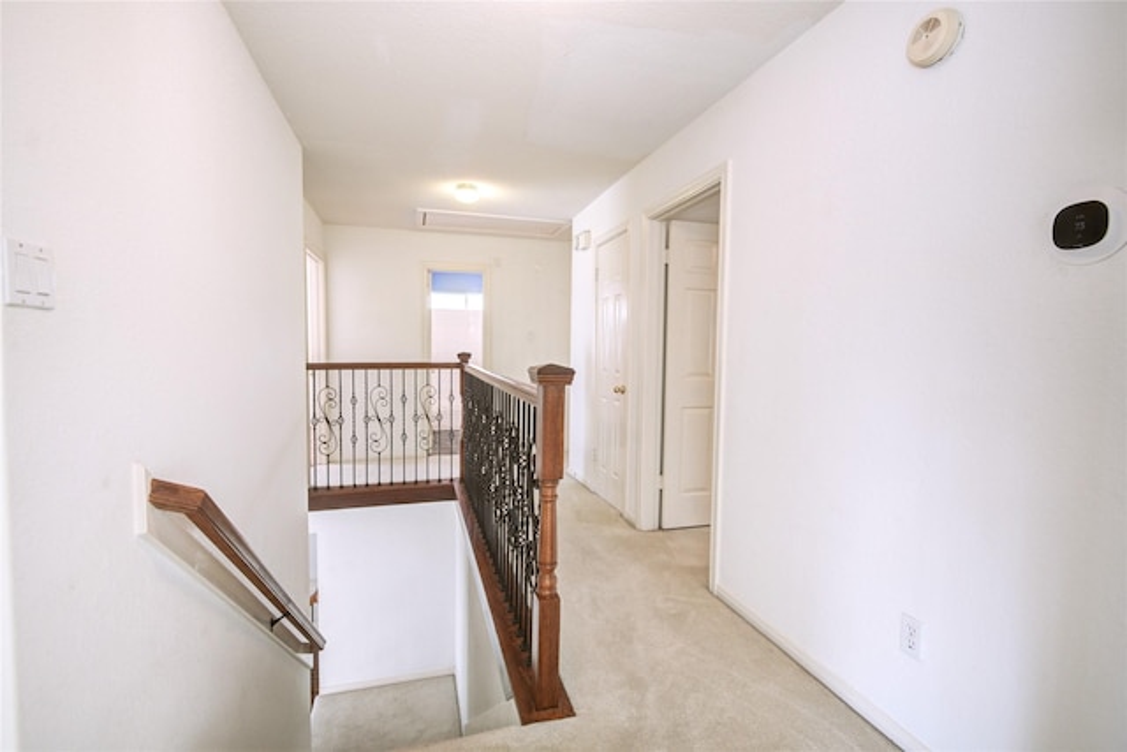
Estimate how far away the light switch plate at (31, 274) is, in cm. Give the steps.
Opposite edges: (27, 242), (27, 308)
Actual size ≈ 11.5 cm
Apparent size = 308 − 242 = 66 px
Focal length ≈ 500 px
Depth = focal length × actual size / apparent size = 500 × 11.5 / 66 = 87.1 cm
